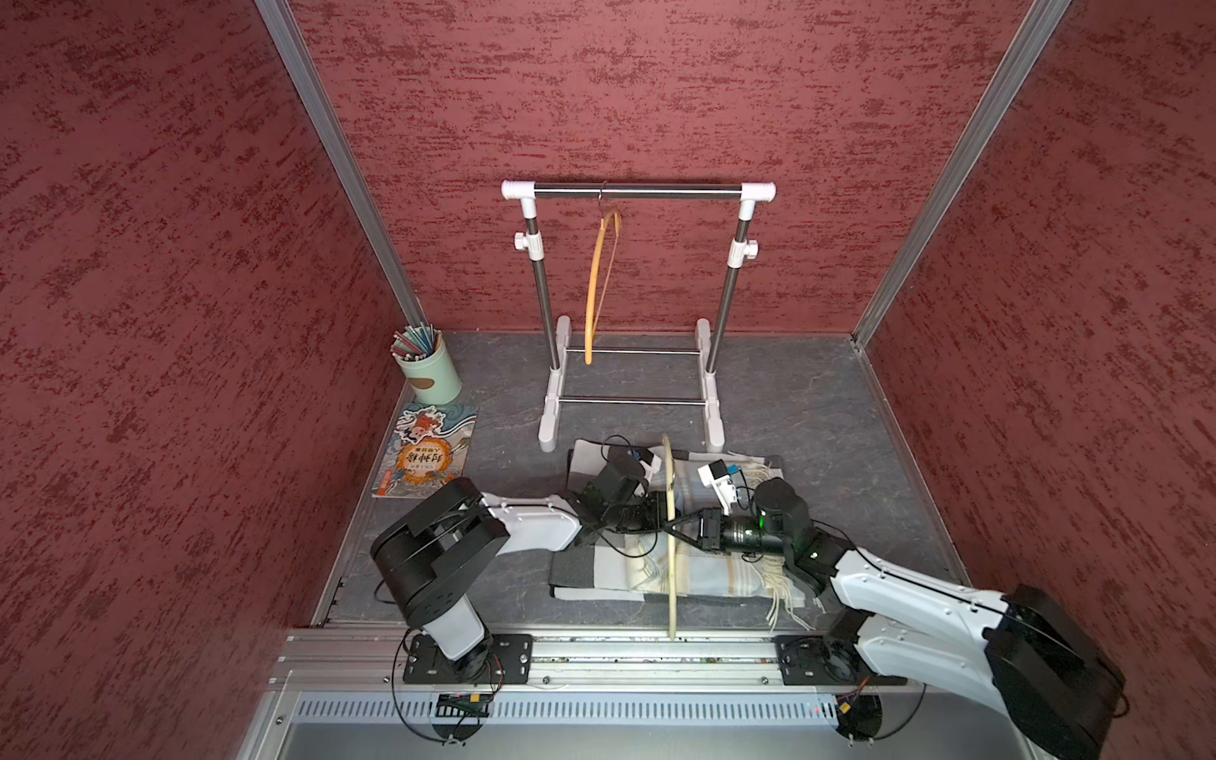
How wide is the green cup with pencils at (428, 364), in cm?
11.4
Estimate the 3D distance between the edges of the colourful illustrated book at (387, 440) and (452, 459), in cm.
15.1
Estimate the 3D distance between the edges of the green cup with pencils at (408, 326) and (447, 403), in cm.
19.3
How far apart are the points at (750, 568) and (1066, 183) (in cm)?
79.2
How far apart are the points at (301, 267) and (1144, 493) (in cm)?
129.9
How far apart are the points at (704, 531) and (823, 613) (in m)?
0.293
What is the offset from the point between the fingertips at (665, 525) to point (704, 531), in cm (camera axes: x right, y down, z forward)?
5.6, -0.9, -5.2
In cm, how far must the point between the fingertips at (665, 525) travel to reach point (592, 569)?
17.8
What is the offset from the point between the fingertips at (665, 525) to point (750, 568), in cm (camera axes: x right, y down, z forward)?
15.6, 9.3, 5.2
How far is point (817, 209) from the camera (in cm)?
98.8
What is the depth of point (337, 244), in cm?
90.3
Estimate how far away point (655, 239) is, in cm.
104.0
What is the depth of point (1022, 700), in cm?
43.0
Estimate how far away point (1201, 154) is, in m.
0.540
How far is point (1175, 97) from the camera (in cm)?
56.4
